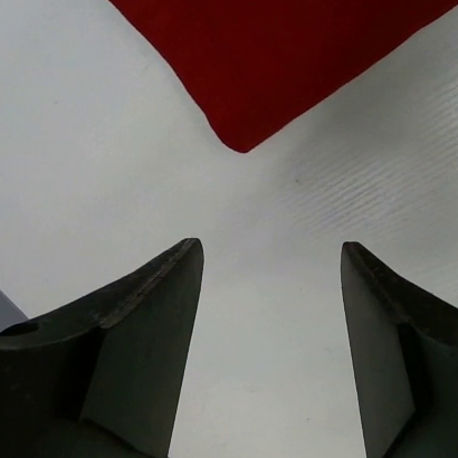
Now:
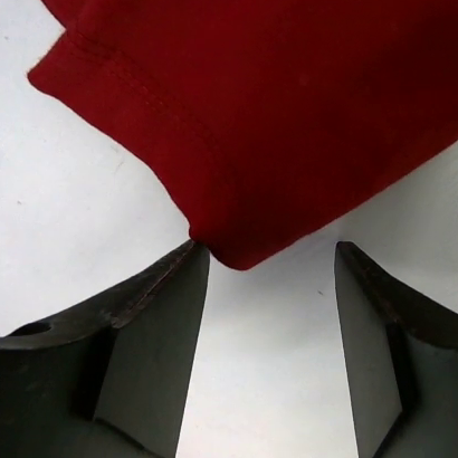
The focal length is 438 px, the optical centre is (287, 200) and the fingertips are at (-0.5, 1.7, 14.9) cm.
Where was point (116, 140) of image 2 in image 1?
[150, 41]
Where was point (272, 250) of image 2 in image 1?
[269, 132]
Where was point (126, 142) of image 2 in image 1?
[158, 44]
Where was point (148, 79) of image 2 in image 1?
out of view
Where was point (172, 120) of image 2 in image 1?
[195, 25]
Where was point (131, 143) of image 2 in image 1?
[161, 46]
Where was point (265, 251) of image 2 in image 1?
[264, 133]
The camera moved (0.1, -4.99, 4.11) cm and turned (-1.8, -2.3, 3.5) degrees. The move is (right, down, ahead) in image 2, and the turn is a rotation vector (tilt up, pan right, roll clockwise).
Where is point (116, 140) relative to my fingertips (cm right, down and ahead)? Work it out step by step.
Match in image 1: (150, 41)
Lens distortion: small
With the camera's turn undone = (150, 41) rotated by (1.8, 2.3, -3.5) degrees = (158, 35)
Disparity in y = 35 - 140 = -105 px
Pixels from centre = 35 - 200 = -165 px
Depth = (focal length * move down - pixels from centre * move ahead) / disparity = (438 * (-4.99) - (-165) * 4.11) / (-105) = (-2185.62 - (-678.15)) / (-105) = -1507.47 / (-105) = 14.4 cm
Right of the camera = (x - centre x) * depth / focal length = (116 - 287) * 14.4 / 438 = -5.6 cm
Down from the camera = (y - centre y) * depth / focal length = (140 - 200) * 14.4 / 438 = -2.0 cm
Offset = (right, down, depth) - fingertips = (-5.6, -2.0, 14.4) - (-0.5, 1.7, 14.9) = (-5.1, -3.7, -0.5) cm
Is that point where the fingertips would close? no
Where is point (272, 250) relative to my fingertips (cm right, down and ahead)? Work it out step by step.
Match in image 1: (269, 132)
Lens distortion: small
With the camera's turn undone = (269, 132) rotated by (1.8, 2.3, -3.5) degrees = (282, 119)
Disparity in y = 119 - 250 = -131 px
Pixels from centre = 119 - 200 = -81 px
Depth = (focal length * move down - pixels from centre * move ahead) / disparity = (438 * (-4.99) - (-81) * 4.11) / (-131) = (-2185.62 - (-332.91)) / (-131) = -1852.71 / (-131) = 14.1 cm
Right of the camera = (x - centre x) * depth / focal length = (272 - 287) * 14.1 / 438 = -0.5 cm
Down from the camera = (y - centre y) * depth / focal length = (250 - 200) * 14.1 / 438 = 1.6 cm
Offset = (right, down, depth) - fingertips = (-0.5, 1.6, 14.1) - (-0.5, 1.7, 14.9) = (0.0, -0.1, -0.8) cm
Is that point where the fingertips would close? yes
